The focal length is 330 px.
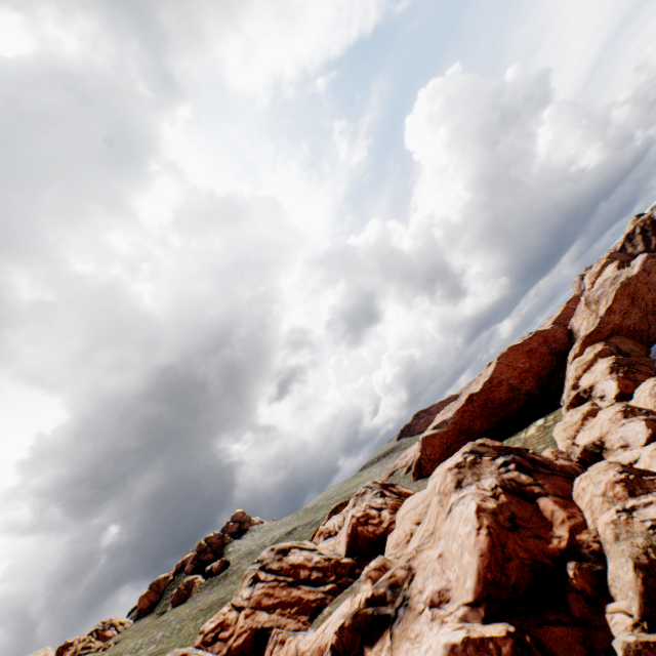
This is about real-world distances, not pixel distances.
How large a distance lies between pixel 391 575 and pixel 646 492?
1643cm

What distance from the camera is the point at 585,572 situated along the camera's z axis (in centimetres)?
1500

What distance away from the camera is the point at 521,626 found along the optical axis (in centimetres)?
1442

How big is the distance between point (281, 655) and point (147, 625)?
5217cm

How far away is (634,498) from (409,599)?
1422 cm

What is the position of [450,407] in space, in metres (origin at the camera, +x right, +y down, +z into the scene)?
(24.74, 16.04, 66.25)

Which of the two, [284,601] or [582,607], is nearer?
[582,607]

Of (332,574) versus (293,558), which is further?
(293,558)

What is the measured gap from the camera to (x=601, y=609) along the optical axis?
537 inches

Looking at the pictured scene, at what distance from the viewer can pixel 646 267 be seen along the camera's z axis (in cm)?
4153

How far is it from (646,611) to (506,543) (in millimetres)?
5267

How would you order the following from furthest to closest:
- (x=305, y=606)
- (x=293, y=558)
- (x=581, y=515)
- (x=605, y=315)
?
1. (x=605, y=315)
2. (x=293, y=558)
3. (x=305, y=606)
4. (x=581, y=515)

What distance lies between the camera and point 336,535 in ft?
161

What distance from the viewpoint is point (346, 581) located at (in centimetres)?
3322

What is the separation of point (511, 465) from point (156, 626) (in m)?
69.6

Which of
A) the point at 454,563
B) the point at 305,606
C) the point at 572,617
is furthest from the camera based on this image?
the point at 305,606

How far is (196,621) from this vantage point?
50.1 meters

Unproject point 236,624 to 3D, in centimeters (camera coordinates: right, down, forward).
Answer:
(-868, 2809, 3105)

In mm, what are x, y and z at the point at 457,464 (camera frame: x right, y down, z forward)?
(10056, 10612, 25438)

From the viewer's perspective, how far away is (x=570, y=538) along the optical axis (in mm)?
16594

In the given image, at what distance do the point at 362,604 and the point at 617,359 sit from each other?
35.4 meters

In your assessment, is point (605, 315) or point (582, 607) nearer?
point (582, 607)

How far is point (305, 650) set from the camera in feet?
80.1
